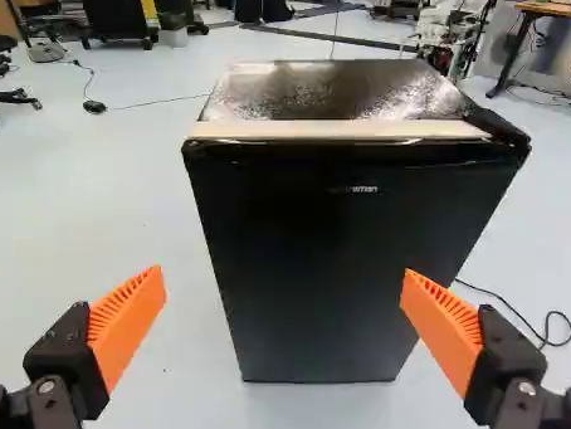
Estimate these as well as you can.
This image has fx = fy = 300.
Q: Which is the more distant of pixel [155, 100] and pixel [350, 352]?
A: Pixel [155, 100] is further.
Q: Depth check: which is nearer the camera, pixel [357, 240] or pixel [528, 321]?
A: Pretty sure it's pixel [357, 240].
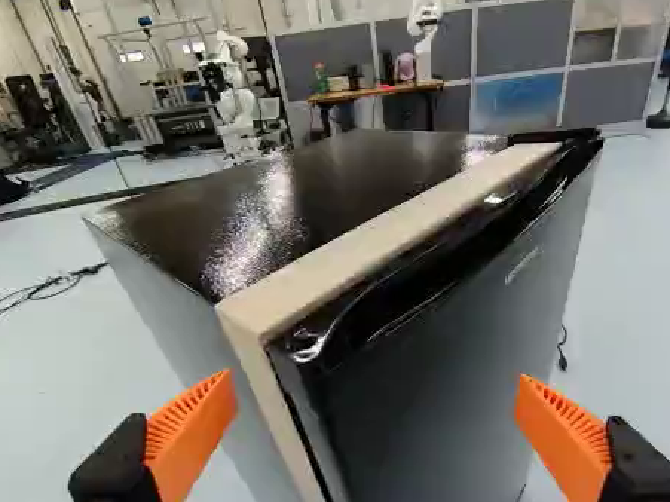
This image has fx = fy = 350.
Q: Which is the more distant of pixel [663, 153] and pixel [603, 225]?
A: Pixel [663, 153] is further.
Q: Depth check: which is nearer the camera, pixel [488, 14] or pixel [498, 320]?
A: Pretty sure it's pixel [498, 320].
